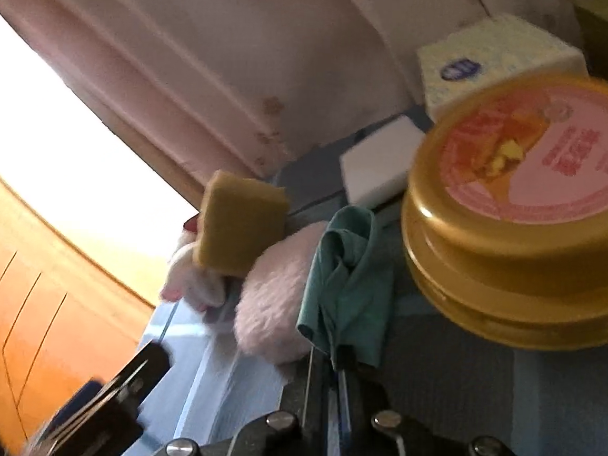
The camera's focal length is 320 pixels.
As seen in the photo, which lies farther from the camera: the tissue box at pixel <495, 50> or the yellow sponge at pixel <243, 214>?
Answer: Probably the yellow sponge.
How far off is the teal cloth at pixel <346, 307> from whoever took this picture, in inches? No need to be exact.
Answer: About 5 inches from the camera.
